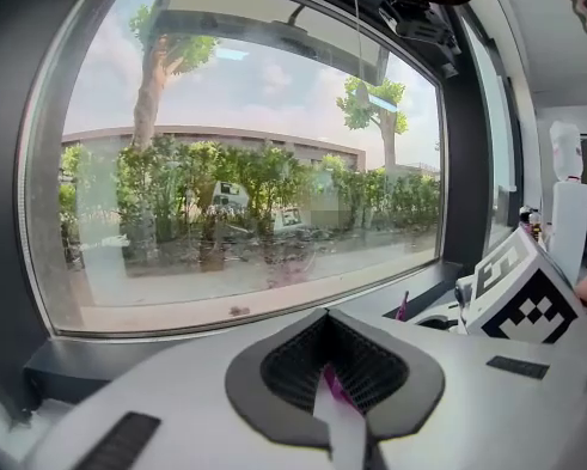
**Question:** 40 cm — is the surface at column 266, row 98 closer than that to the camera?
(A) Yes (B) No
**Answer:** A

**Question:** Which one is closer up, the surface at column 415, row 224 or the surface at column 275, row 135?
(A) the surface at column 415, row 224 (B) the surface at column 275, row 135
**Answer:** B

**Question:** Tell me whether the surface at column 221, row 298 is closer to the camera than the surface at column 368, row 145.
(A) No (B) Yes
**Answer:** B

**Question:** Depth of the surface at column 456, row 160 from the viewer?
(A) 35.4 cm (B) 60.5 cm
**Answer:** A

**Question:** Can you tell how far the surface at column 337, row 101 is from the camera?
(A) 26.8 cm (B) 13.4 cm (C) 6.7 cm
**Answer:** A

**Question:** If you measured straight from the surface at column 337, row 101 to the surface at column 368, row 145 with a ruler, what would you get?
(A) 3.4 cm (B) 17.9 cm (C) 5.9 cm (D) 10.3 cm
**Answer:** D

**Question:** Please determine how far apart the surface at column 415, row 224 and the surface at column 266, row 98 are.
(A) 42.2 cm (B) 26.5 cm
**Answer:** A

